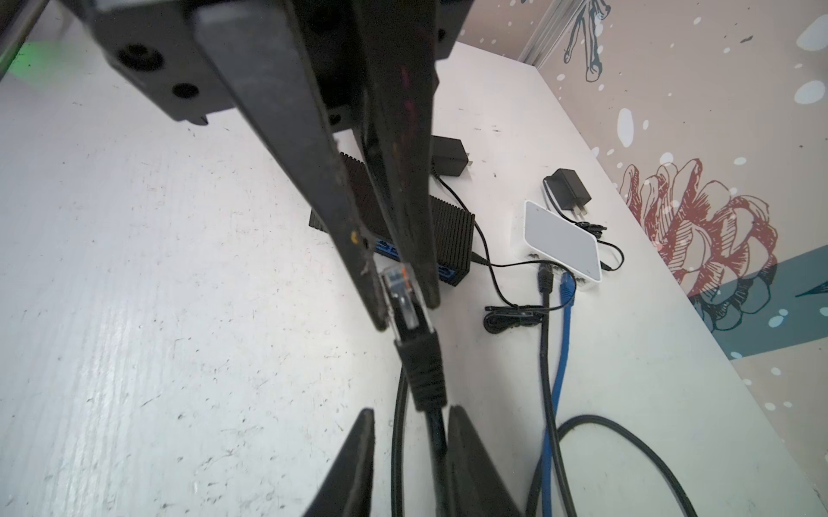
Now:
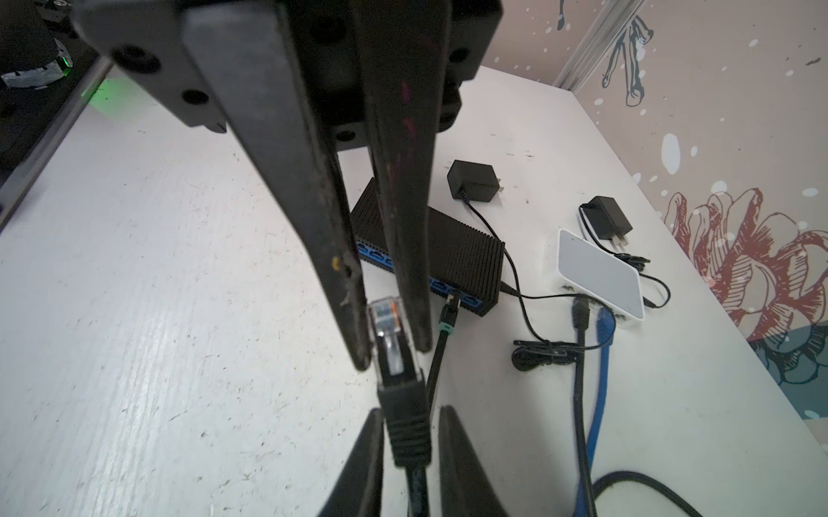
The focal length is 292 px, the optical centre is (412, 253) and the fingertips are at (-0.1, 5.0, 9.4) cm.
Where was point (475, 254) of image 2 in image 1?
[447, 227]
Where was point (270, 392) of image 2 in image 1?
[247, 370]
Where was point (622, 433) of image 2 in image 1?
[582, 382]
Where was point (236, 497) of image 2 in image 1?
[220, 472]
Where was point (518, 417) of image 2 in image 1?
[490, 376]
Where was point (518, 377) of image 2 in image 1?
[489, 339]
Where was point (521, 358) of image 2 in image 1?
[492, 322]
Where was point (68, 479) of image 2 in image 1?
[34, 473]
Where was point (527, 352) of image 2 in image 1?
[497, 316]
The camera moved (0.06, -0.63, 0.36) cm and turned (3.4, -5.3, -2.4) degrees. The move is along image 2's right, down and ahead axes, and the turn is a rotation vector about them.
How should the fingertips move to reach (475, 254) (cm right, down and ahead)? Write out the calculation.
Match in image 1: (447, 227)
Lens distortion: small
Corrected for the turn = (447, 227) rotated by (-3.4, 5.3, 2.4) degrees = (475, 246)
Shift in y = 246 - 254 = -8 px, too small to triangulate
Estimated depth ≈ 26.0 cm
Right of the camera = (x - centre x) · depth / focal length = (475 - 412) · 26.0 / 292 = 5.6 cm
Down from the camera = (y - centre y) · depth / focal length = (254 - 253) · 26.0 / 292 = 0.1 cm
Offset = (right, down, depth) - fingertips = (5.6, 0.1, 26.0) - (-0.1, 5.0, 9.4) = (5.7, -4.9, 16.6) cm
Between the fingers? no
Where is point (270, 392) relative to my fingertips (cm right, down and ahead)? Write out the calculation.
Match in image 1: (247, 370)
Lens distortion: small, but non-square pixels can throw off triangulation
Estimated depth ≈ 18.3 cm
Right of the camera ≈ -9.0 cm
Down from the camera ≈ 8.2 cm
Offset = (right, down, depth) - fingertips = (-9.0, 8.2, 18.3) - (-0.1, 5.0, 9.4) = (-8.9, 3.2, 8.9) cm
Between the fingers? no
